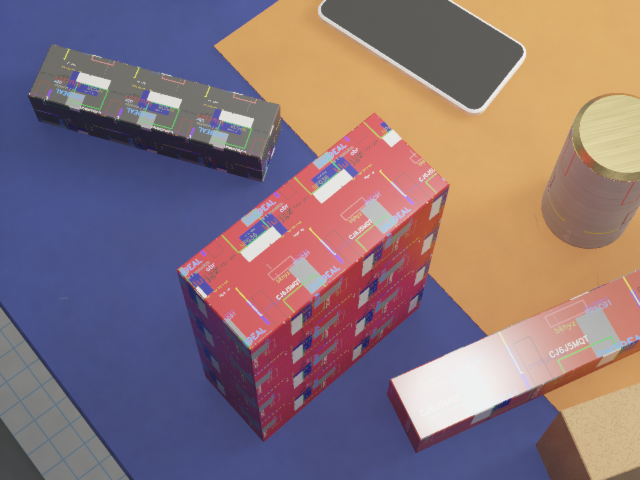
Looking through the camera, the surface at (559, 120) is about ninety-three centimetres away.
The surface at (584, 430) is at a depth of seventy-four centimetres.
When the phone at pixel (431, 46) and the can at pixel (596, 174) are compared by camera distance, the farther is the phone.
